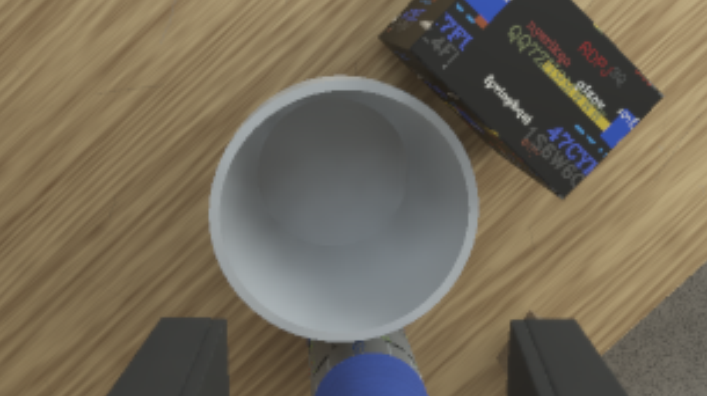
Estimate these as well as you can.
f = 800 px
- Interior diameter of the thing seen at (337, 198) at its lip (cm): 10.0
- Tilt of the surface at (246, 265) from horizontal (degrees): 86
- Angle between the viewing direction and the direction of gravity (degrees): 15
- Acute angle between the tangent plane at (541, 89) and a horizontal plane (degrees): 0
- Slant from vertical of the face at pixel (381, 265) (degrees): 13
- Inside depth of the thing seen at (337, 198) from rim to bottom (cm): 7.7
